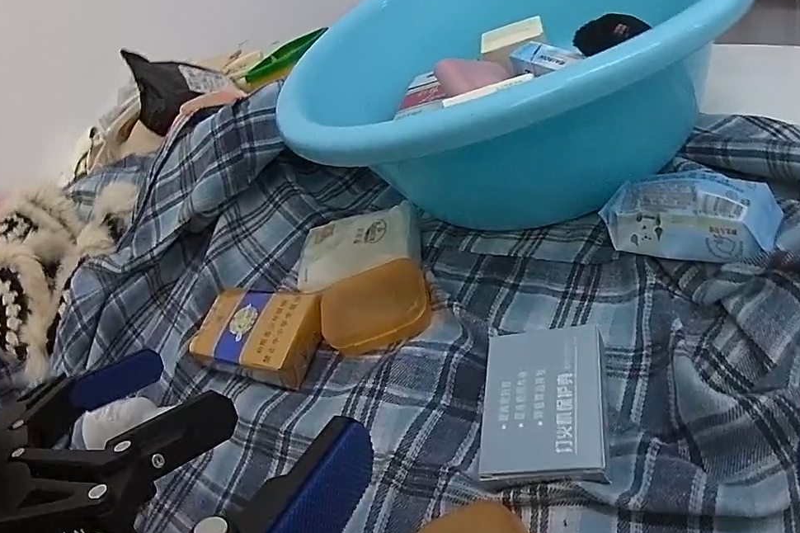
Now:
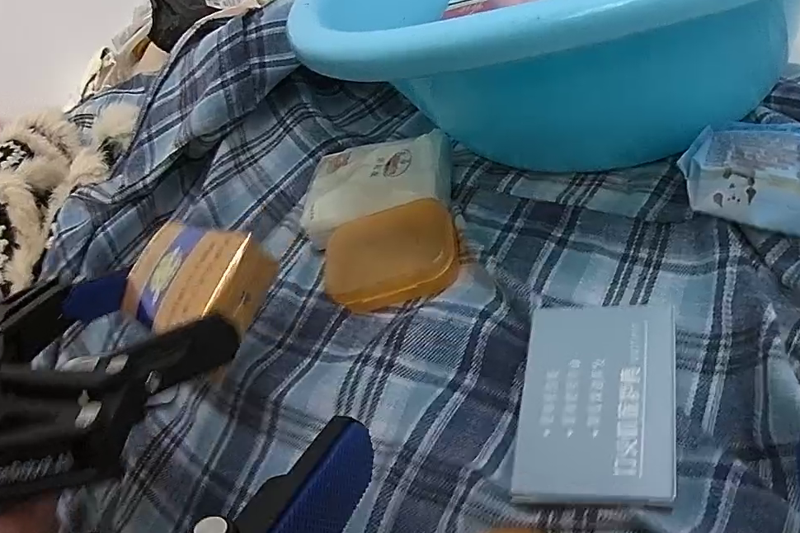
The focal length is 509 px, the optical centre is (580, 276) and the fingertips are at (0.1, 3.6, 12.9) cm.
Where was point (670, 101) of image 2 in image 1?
[597, 162]
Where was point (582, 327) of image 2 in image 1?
[526, 347]
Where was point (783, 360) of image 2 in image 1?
[686, 356]
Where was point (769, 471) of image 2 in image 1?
[686, 447]
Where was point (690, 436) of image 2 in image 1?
[620, 426]
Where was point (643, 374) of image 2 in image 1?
[575, 377]
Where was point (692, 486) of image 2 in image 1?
[622, 462]
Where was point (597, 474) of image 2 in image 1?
[543, 455]
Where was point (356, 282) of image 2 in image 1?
[347, 331]
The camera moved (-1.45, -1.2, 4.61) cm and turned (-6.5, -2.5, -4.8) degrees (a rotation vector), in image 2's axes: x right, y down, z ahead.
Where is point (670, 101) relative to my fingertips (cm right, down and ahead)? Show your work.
Same point in image 1: (597, 162)
Lens distortion: too large to triangulate
Depth: about 19.0 cm
Right of the camera: about 3.6 cm
Down from the camera: about -6.9 cm
Offset = (right, down, depth) - fingertips = (3.6, -6.9, 19.0) - (0.1, 3.6, 12.9) = (3.5, -10.5, 6.1) cm
Between the fingers? no
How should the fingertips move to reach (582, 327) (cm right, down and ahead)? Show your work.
Same point in image 1: (526, 347)
Lens distortion: small
With the camera's turn undone = (526, 347) rotated by (6.5, 2.5, 4.8) degrees = (545, 285)
Parallax in y = 285 - 327 = -42 px
Pixels from centre = 285 - 276 = 9 px
Depth = (focal length * move down - pixels from centre * move ahead) / parallax = (509 * (-1.2) - 9 * 4.61) / (-42) = (-610.8 - 41.49) / (-42) = -652.29 / (-42) = 15.5 cm
Right of the camera = (x - centre x) * depth / focal length = (582 - 580) * 15.5 / 509 = 0.1 cm
Down from the camera = (y - centre y) * depth / focal length = (327 - 276) * 15.5 / 509 = 1.6 cm
Offset = (right, down, depth) - fingertips = (0.1, 1.6, 15.5) - (0.1, 3.6, 12.9) = (0.0, -2.0, 2.6) cm
Between the fingers? no
